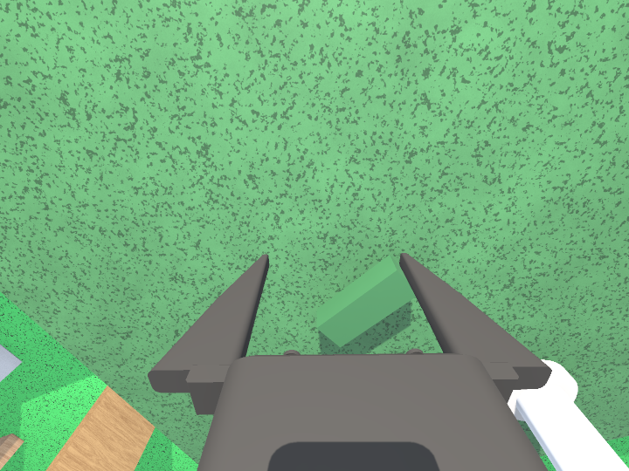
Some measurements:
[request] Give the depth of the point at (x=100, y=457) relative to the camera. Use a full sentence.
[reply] The camera sees the point at (x=100, y=457) at a depth of 1077mm.
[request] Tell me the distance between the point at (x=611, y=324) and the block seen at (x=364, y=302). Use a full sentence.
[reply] The estimated distance from the block seen at (x=364, y=302) to the point at (x=611, y=324) is 293mm.
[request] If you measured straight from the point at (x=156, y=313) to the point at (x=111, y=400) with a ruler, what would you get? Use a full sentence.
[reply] The actual distance between the point at (x=156, y=313) and the point at (x=111, y=400) is close to 1230mm.
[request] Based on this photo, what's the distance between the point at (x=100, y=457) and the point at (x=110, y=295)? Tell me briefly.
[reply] Straight-line distance, the point at (x=100, y=457) to the point at (x=110, y=295): 1210mm.
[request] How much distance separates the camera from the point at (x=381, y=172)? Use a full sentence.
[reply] The point at (x=381, y=172) sits 258mm from the camera.
